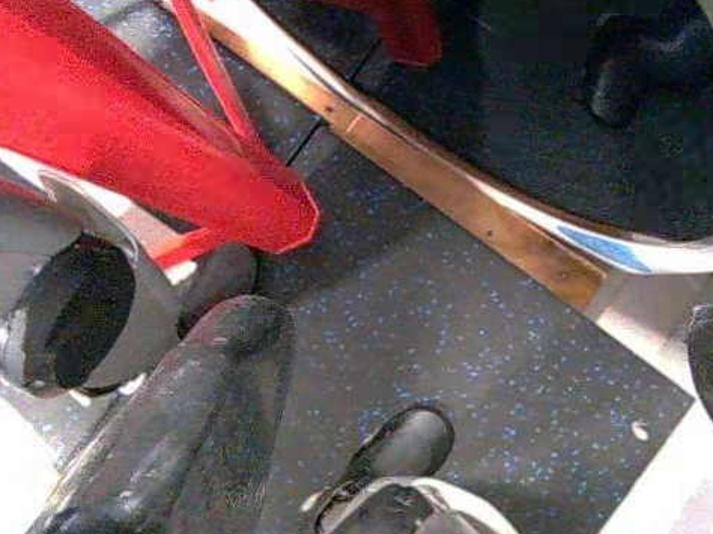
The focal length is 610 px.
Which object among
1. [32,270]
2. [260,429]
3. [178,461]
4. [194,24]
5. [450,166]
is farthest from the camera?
[450,166]

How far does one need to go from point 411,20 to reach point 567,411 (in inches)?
16.43

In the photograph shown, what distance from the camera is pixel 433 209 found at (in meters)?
0.646

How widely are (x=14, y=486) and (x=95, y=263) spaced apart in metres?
0.518

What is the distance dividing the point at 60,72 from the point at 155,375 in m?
0.299

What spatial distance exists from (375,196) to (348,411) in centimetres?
23.1

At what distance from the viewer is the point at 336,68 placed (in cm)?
65.0

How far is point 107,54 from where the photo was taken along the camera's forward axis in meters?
0.348

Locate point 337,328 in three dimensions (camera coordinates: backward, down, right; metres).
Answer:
(-0.649, 0.066, -0.018)

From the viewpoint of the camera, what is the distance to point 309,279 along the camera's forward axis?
65.7 centimetres

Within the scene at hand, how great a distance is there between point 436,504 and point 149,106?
0.289 metres

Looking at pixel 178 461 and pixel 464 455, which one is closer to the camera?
pixel 178 461

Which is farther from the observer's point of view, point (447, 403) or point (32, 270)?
point (447, 403)

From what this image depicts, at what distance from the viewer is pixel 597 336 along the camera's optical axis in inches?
24.17

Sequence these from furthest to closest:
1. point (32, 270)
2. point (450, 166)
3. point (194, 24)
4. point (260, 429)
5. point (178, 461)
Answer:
point (450, 166) → point (194, 24) → point (32, 270) → point (260, 429) → point (178, 461)

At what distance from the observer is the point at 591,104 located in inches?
22.61

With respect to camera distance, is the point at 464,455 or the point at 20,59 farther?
the point at 464,455

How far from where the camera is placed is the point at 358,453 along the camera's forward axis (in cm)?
63.0

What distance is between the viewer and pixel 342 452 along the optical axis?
643 millimetres

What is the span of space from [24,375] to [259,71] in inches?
18.77

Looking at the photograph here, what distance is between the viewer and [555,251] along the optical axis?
2.259ft

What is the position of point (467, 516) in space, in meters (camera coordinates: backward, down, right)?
(-0.308, 0.128, 0.057)

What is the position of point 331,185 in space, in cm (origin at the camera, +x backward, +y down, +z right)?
(-66.1, -8.8, -2.5)
